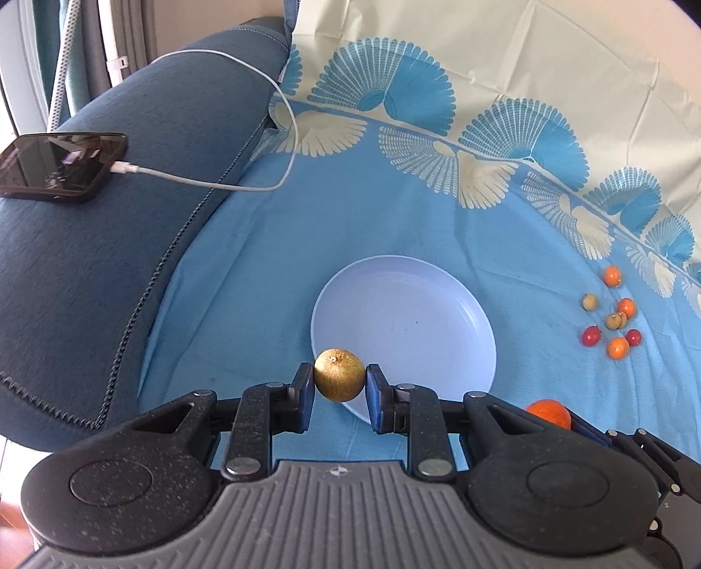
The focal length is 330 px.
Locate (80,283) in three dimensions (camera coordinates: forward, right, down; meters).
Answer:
(0.179, -0.188, -0.007)

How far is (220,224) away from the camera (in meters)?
0.355

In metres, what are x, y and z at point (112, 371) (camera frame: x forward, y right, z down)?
(0.215, -0.189, 0.064)

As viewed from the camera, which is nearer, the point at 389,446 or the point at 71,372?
the point at 71,372

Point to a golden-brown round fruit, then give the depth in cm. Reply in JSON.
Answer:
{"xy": [339, 379], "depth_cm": 12.9}

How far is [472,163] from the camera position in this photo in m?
0.506

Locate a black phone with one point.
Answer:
[60, 166]

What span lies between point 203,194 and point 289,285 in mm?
146

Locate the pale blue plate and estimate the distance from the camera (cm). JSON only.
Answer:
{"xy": [421, 315], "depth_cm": 34.3}

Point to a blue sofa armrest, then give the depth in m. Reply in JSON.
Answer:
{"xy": [109, 227], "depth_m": 0.202}

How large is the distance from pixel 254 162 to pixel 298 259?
189 millimetres

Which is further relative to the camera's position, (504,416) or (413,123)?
(413,123)

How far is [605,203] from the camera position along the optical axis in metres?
0.492

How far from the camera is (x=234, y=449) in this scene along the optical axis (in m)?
0.066

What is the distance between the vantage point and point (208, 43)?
1.190 ft

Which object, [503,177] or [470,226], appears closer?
[470,226]

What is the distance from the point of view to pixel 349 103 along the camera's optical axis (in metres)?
0.503

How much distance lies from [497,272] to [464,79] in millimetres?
343

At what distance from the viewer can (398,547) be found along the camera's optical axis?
40 millimetres

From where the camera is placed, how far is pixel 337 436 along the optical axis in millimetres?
265

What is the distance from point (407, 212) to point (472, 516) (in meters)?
0.413
